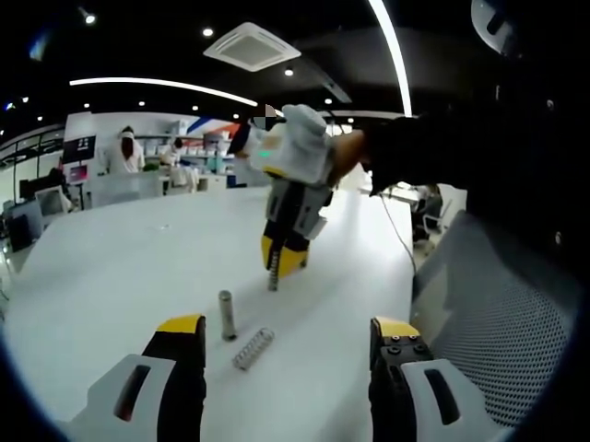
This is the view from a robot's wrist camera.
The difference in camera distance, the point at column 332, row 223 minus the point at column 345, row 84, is -92.3 inches.
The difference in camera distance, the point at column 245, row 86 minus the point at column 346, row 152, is 122.8 inches.
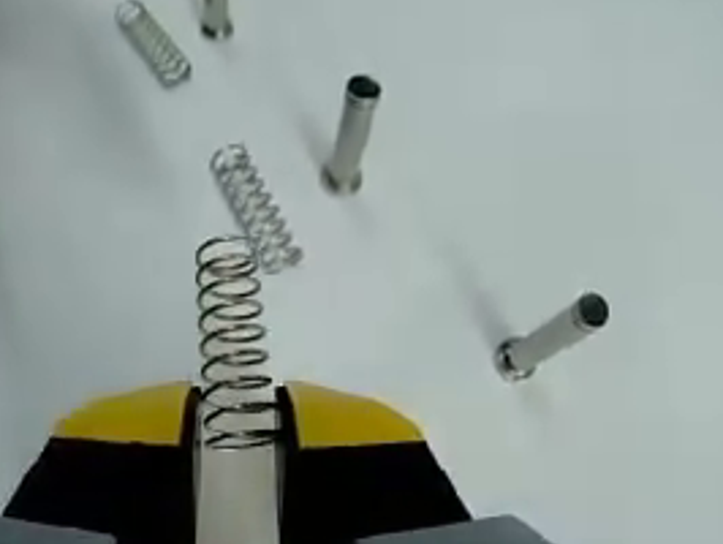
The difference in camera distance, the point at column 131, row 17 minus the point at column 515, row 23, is -1.9 inches.
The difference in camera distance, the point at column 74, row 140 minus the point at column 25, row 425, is 1.8 inches.
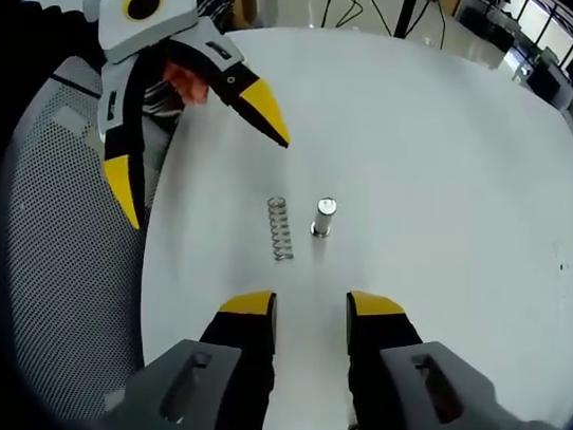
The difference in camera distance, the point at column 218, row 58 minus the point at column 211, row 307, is -1.8 inches.
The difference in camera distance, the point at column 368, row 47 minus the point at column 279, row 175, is 3.2 inches.
